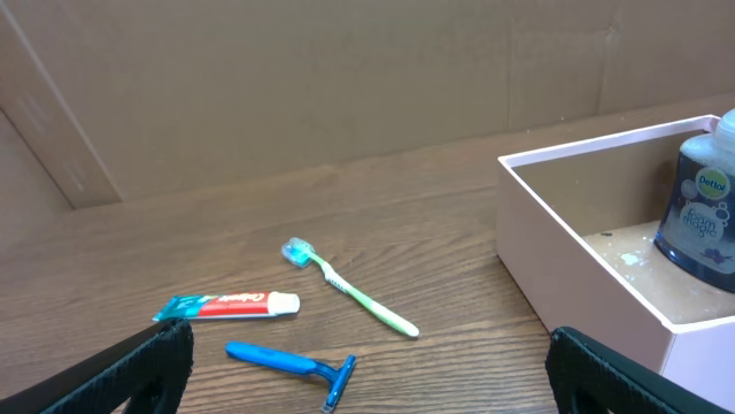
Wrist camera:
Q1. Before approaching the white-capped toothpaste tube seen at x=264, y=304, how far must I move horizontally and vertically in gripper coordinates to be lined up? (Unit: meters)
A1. 0.094 meters left, 0.153 meters down

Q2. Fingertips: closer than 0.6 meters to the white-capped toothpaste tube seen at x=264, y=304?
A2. Yep

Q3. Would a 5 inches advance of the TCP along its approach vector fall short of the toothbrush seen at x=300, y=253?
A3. Yep

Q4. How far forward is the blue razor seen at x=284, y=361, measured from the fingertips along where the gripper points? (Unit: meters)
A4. 0.130 meters

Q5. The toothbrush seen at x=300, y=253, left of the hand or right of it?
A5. Left

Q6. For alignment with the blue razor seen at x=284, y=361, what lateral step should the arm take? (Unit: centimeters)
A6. 6.3 centimeters left

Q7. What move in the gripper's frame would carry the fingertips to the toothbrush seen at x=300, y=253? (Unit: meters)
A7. 0.074 meters left, 0.149 meters down, 0.269 meters forward

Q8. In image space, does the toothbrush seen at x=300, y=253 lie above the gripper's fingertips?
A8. Yep

